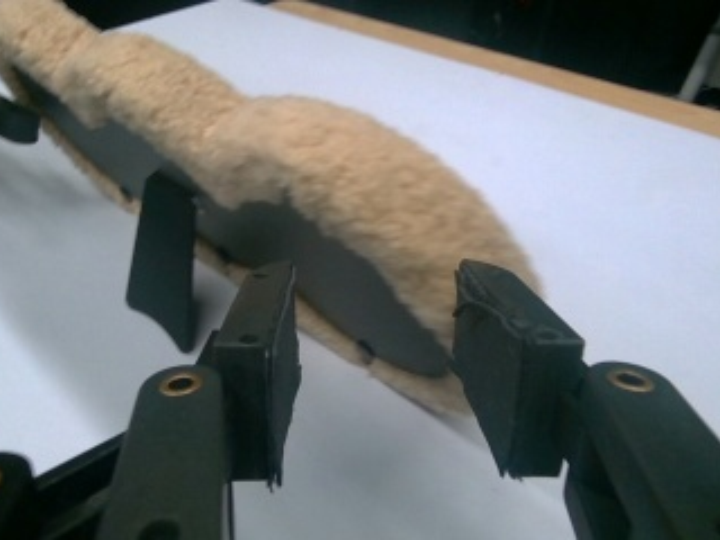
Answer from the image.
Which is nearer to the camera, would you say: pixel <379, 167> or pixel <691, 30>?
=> pixel <379, 167>
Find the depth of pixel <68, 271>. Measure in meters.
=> approx. 0.260m
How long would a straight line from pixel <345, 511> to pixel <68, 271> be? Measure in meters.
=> approx. 0.197m
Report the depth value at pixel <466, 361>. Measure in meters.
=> approx. 0.092m
